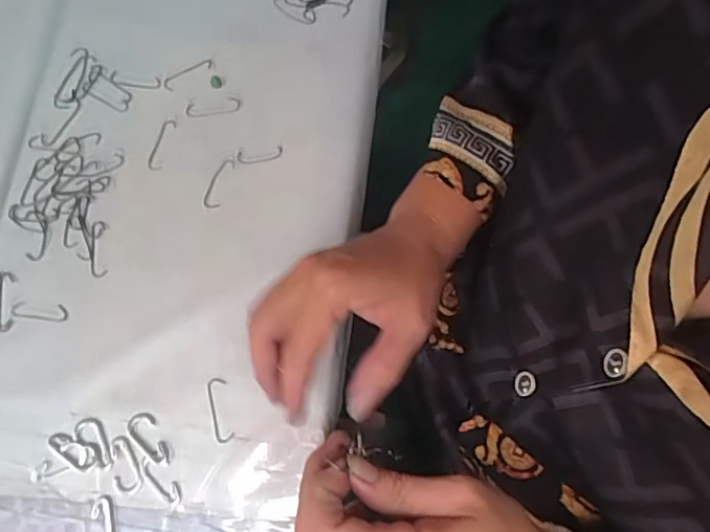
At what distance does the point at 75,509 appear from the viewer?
0.374 m

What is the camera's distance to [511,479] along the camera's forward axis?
1.278ft

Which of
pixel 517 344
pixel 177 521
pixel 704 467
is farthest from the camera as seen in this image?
pixel 177 521

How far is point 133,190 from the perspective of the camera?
0.438 m

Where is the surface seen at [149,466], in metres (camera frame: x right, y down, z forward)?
(-0.134, 0.131, 0.382)

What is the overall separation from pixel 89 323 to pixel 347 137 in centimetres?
23.0

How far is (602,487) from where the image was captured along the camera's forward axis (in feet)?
0.929

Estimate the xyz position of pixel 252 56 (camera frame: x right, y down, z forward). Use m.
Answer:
(-0.083, -0.170, 0.474)

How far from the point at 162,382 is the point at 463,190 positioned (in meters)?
0.236

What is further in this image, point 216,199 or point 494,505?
point 216,199

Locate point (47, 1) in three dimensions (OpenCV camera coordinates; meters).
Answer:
(-0.252, -0.217, 0.481)

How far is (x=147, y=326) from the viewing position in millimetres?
406

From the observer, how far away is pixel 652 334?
9.14 inches

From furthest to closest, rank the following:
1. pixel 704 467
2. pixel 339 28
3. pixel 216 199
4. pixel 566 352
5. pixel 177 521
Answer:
pixel 339 28 > pixel 216 199 > pixel 177 521 > pixel 566 352 > pixel 704 467

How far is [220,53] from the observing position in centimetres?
47.2

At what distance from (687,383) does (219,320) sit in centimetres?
28.5

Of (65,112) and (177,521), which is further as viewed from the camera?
(65,112)

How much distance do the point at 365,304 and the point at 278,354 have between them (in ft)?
0.185

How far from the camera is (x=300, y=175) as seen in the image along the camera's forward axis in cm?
44.1

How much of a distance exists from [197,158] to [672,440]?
35.7 centimetres

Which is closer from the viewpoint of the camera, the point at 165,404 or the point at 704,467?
the point at 704,467

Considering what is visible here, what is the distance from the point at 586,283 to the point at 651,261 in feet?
0.158

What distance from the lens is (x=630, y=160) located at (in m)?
0.238
